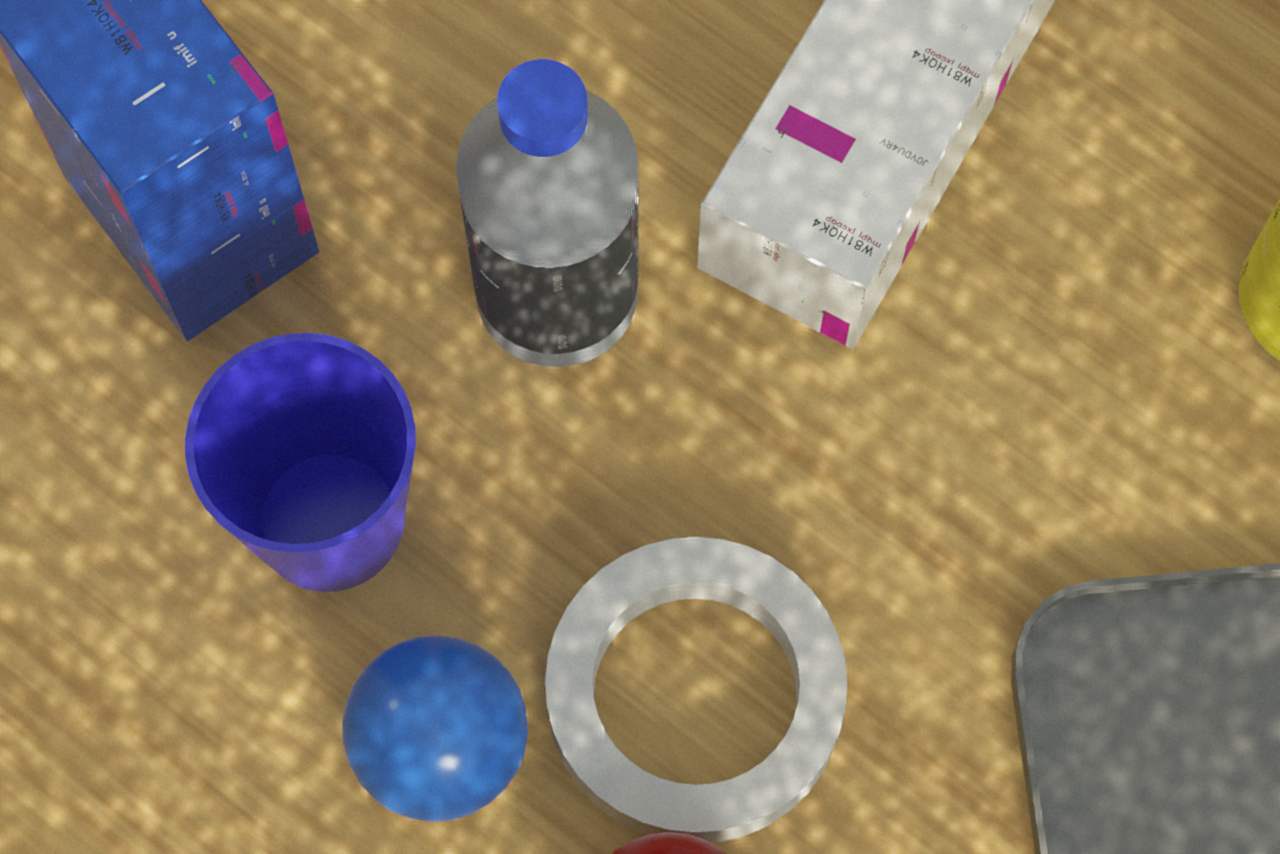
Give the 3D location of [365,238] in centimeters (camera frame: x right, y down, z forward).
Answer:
(-10.8, -7.5, 109.4)

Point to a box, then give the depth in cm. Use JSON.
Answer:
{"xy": [165, 145], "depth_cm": 94.6}

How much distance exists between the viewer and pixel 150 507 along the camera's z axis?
1058 millimetres

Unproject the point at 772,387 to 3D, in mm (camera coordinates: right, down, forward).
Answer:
(51, -15, 1074)

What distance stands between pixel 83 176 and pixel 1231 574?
453 mm

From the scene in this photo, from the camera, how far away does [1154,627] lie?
1.040m

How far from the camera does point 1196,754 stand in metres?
1.025

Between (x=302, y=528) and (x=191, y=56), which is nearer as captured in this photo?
(x=191, y=56)

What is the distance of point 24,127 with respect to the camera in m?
1.109

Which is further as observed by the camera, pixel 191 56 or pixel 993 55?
pixel 993 55

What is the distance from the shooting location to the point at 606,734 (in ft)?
3.300

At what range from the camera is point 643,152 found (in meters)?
1.105

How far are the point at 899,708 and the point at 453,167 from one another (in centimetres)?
27.9

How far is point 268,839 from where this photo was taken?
1.018m

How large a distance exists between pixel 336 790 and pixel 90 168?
0.244 meters

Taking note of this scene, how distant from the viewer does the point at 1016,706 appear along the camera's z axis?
1029 mm
